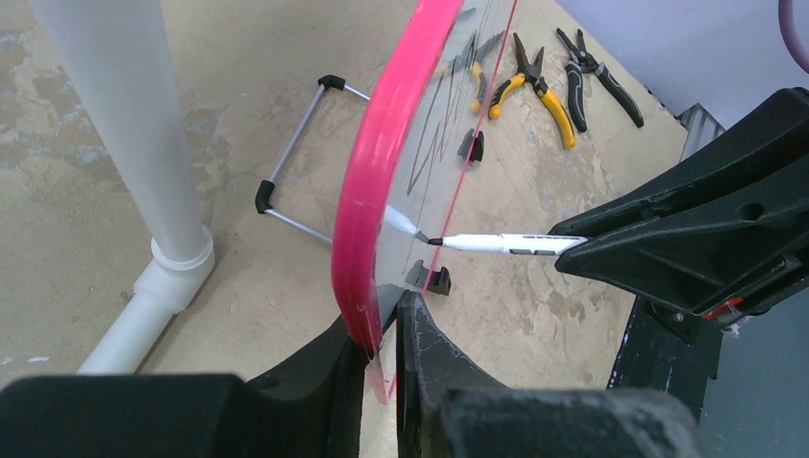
Q1. Does the marker at pixel (x=509, y=243) appear on the right-hand side relative to the gripper?
A1. yes

Q2. Which way is the white pipe at pixel (x=108, y=33) from the gripper, left or right?
A2. left

Q3. how far is the white pipe at pixel (x=108, y=33) in front of gripper along the direction its pointing
Use cm.
A3. 2.4

Q4. How far away along the pointing direction is the marker at pixel (x=509, y=243) from the gripper fingertips (cm)?
A4. 4.3

